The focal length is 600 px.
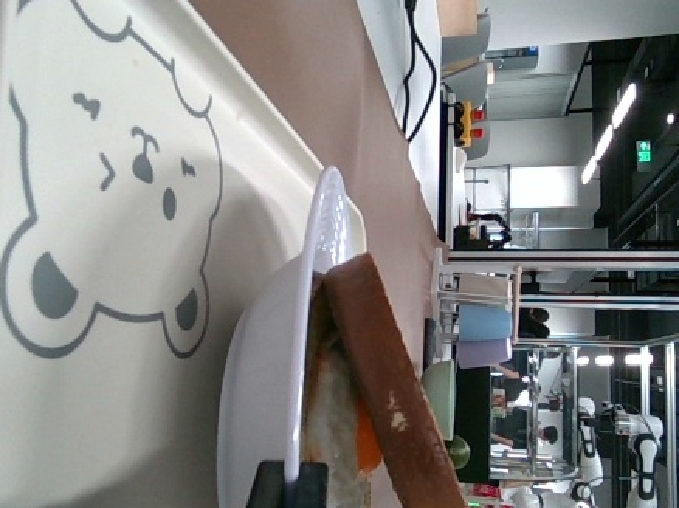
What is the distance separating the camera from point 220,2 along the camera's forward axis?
0.823 feet

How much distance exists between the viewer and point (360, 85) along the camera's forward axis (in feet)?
1.734

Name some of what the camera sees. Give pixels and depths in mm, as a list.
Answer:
- plate (270,378): 162 mm
- bread crust (394,394): 172 mm

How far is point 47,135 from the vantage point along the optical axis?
145 mm

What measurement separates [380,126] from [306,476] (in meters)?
0.517

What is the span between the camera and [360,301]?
190 millimetres

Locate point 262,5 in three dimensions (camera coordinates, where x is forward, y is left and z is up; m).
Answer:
(0.299, 0.038, 0.121)

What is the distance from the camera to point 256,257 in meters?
0.280

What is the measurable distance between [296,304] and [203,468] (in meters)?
0.097

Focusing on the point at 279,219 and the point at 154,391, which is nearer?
the point at 154,391

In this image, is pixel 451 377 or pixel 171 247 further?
pixel 451 377

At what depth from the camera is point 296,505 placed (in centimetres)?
13.5

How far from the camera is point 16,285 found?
134mm

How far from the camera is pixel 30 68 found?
141 millimetres

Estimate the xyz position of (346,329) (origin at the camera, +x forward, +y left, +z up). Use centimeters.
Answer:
(18.8, -0.2, -2.4)

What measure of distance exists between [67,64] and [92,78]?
0.010 meters

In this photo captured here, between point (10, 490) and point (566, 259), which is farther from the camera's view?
point (566, 259)
